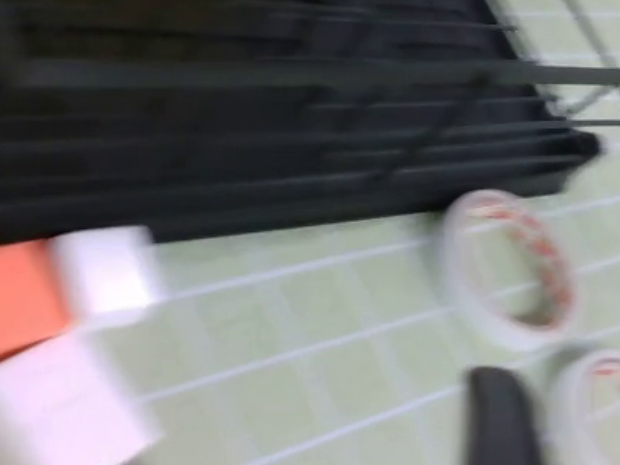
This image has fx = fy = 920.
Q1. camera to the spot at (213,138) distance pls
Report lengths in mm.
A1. Approximately 430 mm.

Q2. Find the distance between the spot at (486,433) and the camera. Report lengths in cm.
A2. Close to 9.2 cm.

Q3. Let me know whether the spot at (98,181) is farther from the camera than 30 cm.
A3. yes

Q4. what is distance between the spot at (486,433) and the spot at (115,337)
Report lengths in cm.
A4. Roughly 31.2 cm in a straight line.

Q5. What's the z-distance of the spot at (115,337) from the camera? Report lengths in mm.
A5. It's roughly 388 mm from the lens.

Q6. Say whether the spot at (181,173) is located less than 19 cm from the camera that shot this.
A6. no

